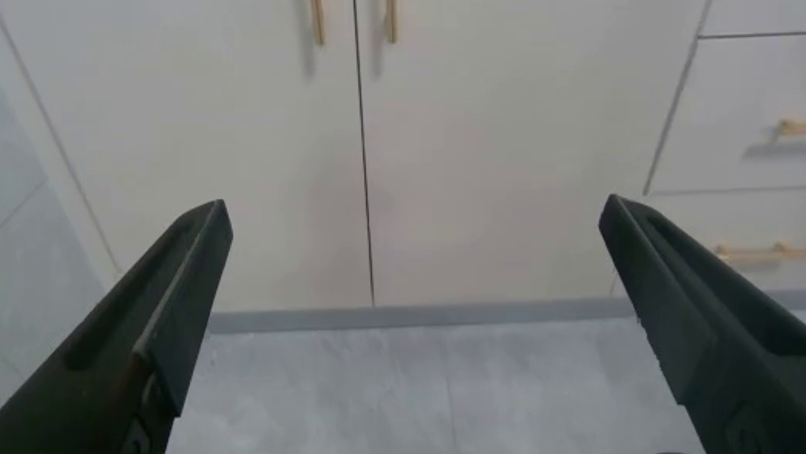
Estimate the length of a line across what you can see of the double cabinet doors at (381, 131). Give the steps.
Real span ≈ 81.0 cm
Endpoints: (54, 131), (660, 131)
Span in pixels = 660 - 54 = 606 px
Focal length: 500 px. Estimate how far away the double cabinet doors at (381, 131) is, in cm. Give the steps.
Distance = focal length · real span / span in pixels = 500 · 81.0 / 606 = 66.8 cm
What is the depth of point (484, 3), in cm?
56.9
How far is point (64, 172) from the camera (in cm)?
67.9
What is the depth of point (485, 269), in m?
0.844
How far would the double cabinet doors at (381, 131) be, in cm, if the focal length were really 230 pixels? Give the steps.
Distance = focal length · real span / span in pixels = 230 · 81.0 / 606 = 30.7 cm
